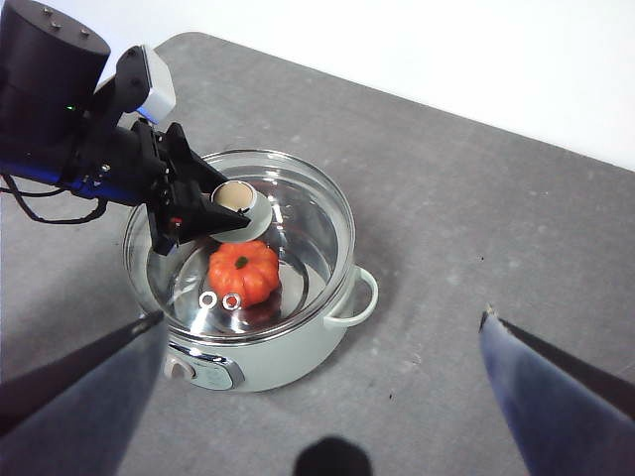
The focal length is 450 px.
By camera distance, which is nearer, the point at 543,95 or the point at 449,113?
the point at 543,95

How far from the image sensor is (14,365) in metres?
0.528

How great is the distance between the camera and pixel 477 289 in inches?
23.37

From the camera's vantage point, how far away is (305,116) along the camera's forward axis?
820mm

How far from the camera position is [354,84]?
88.3 centimetres

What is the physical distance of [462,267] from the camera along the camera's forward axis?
61.5 cm

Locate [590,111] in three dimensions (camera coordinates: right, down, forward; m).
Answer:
(0.410, -0.194, 0.695)

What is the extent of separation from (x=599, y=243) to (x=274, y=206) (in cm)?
46.2

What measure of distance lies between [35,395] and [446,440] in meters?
0.475

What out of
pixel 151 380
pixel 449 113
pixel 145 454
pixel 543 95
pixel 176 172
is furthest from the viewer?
pixel 449 113

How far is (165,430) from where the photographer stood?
0.484 m

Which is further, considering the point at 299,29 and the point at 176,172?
the point at 299,29

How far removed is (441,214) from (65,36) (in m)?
0.525

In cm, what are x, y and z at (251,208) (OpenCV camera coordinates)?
(-7.1, -2.7, 43.1)

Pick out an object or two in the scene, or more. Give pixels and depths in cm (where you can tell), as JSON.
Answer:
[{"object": "table", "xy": [467, 249], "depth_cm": 63.3}, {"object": "pumpkin", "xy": [243, 272], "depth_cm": 48.4}, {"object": "pot", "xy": [288, 346], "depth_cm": 42.8}, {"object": "clear lid", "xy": [297, 224]}]

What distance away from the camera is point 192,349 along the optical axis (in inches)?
16.44

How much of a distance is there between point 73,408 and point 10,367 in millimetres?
560

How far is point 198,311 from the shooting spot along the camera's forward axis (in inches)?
20.55
